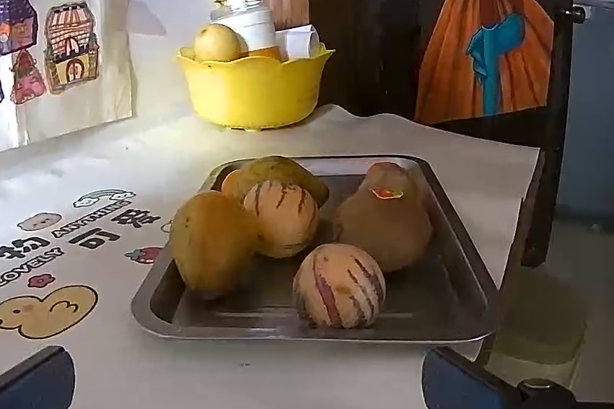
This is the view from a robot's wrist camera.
**Does the metal tray seen at (462, 295) come before or after the image centre in a left-to-right scan?**
after

**Is the part of the metal tray seen at (462, 295) lost if only the right half of the frame is kept?**
no

